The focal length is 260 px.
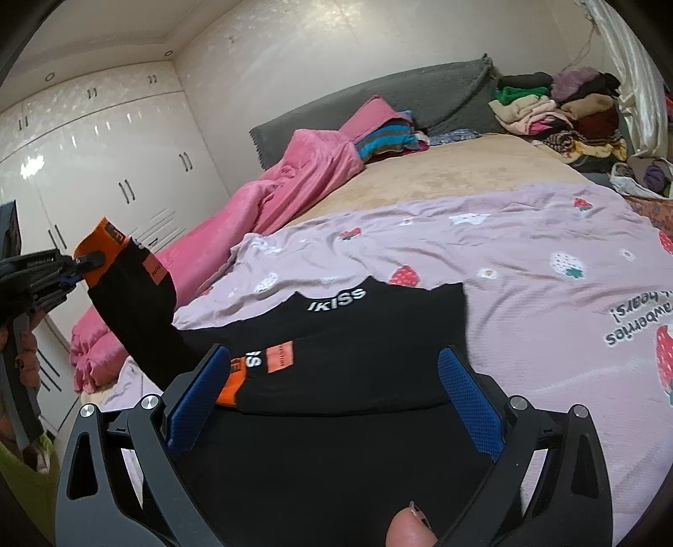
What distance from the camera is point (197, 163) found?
237.2 centimetres

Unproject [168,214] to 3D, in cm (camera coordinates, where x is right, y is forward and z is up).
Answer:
(-158.9, 205.6, 59.4)

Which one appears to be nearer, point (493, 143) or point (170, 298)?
point (170, 298)

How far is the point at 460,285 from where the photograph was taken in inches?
12.73

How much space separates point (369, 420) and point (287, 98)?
8.313ft

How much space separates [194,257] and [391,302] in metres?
0.637

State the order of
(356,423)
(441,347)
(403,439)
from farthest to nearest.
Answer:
(441,347)
(356,423)
(403,439)

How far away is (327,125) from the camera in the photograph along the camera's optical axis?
183.9 cm

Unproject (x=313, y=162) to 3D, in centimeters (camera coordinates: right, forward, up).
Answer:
(-10.1, 119.7, 56.6)

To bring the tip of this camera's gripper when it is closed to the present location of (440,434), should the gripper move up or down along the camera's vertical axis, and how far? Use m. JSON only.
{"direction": "down", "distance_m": 0.108}

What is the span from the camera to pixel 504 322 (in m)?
0.265

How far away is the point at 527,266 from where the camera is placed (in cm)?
31.6

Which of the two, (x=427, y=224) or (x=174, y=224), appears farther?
(x=174, y=224)

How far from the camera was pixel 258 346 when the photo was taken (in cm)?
38.1

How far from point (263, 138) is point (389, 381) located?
7.837 feet

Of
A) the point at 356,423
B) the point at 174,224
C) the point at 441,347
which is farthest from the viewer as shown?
the point at 174,224

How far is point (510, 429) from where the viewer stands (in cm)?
5.3

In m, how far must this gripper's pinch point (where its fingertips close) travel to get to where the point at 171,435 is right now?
0.090

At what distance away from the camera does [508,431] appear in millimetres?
53

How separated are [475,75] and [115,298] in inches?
87.60

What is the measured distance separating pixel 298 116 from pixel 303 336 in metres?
2.142

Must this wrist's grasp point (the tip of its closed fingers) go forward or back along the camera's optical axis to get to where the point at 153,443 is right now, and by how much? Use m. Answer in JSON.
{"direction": "back", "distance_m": 0.084}

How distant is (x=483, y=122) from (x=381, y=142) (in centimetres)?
83.6

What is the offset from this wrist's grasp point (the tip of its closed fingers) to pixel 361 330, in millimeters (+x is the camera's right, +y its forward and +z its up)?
(36, 210, -37)

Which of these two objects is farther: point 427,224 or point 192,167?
point 192,167

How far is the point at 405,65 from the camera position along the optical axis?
4.984ft

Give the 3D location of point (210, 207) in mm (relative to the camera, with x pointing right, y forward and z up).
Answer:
(-1371, 2549, 758)
